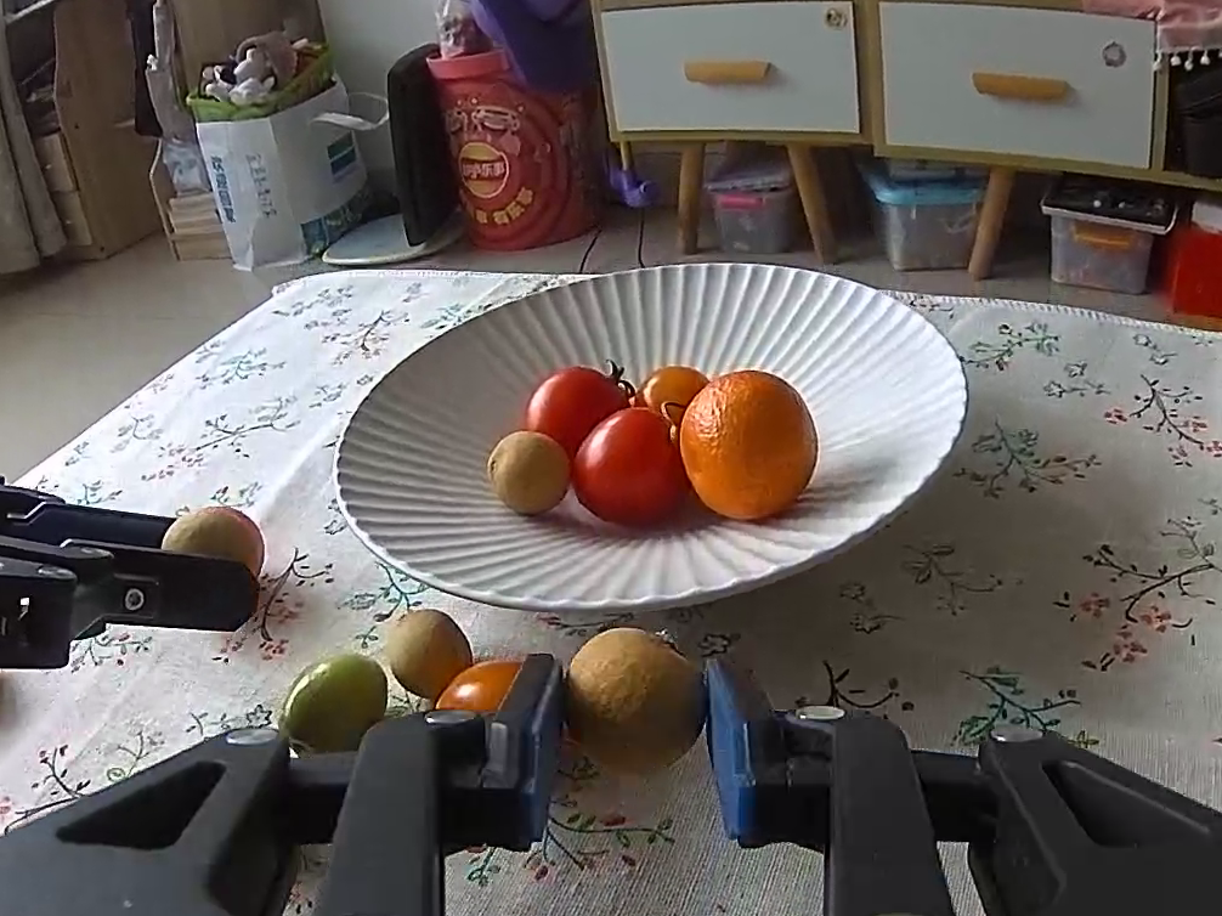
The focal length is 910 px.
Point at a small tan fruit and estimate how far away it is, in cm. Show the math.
Position in the image: (635, 701)
Edges: (635, 629), (635, 773)
Span in pixels = 773 - 629 = 144 px
Actual span: about 2.3 cm
Depth = focal length * actual span / span in pixels = 910 * 2.3 / 144 = 14.5 cm
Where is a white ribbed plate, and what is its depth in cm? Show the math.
Position in the image: (878, 378)
Edges: (339, 493), (963, 384)
Span in pixels = sqrt((963 - 339)^2 + (493 - 384)^2) = 633 px
Actual span: about 19.7 cm
Depth = focal length * actual span / span in pixels = 910 * 19.7 / 633 = 28.3 cm
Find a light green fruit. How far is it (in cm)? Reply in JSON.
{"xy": [338, 695], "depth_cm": 22.8}
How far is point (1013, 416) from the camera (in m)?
0.332
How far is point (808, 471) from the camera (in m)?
0.255
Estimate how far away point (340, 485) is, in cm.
27.2
